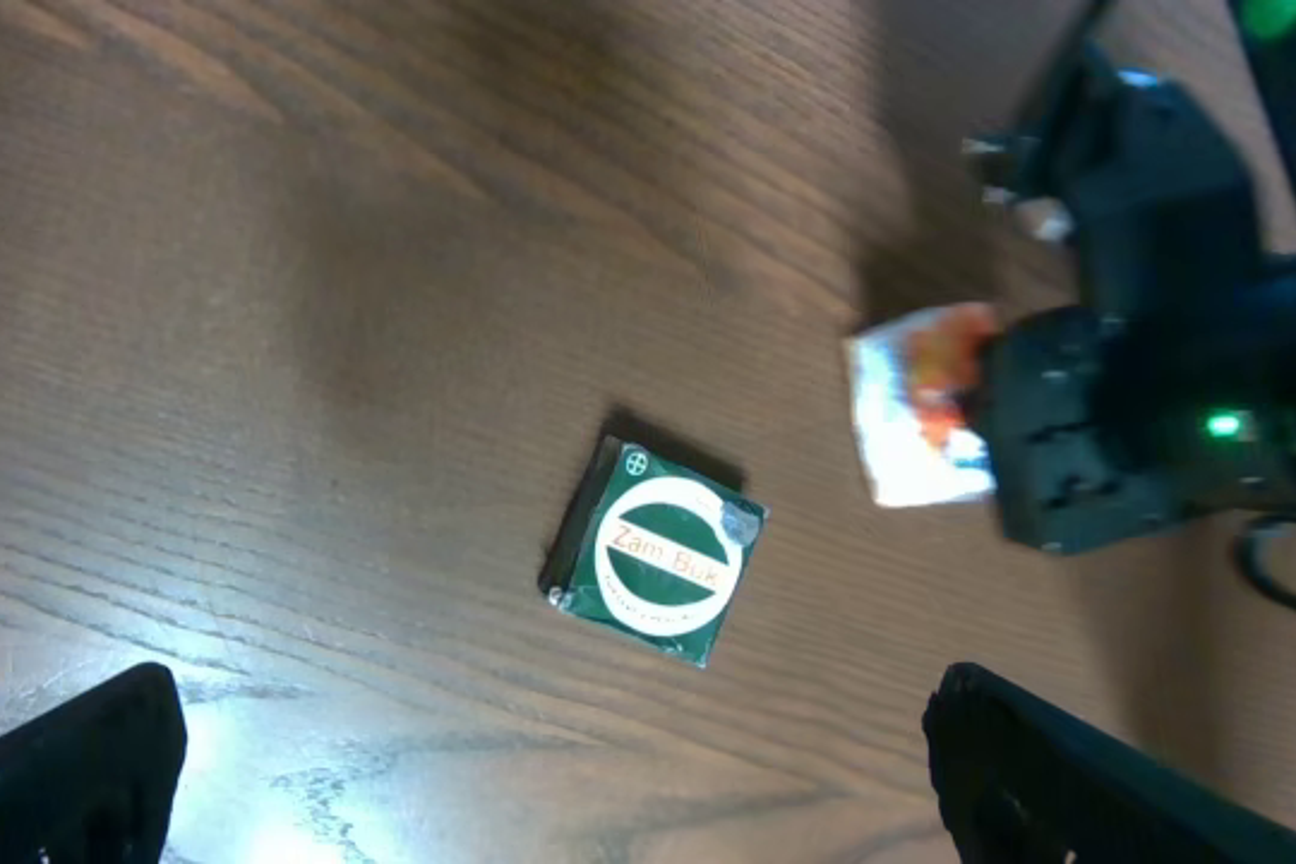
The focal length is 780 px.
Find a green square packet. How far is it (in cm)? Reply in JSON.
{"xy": [663, 529], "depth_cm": 27.0}
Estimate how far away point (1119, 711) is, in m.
0.366
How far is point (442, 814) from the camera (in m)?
0.273
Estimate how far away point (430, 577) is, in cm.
27.2
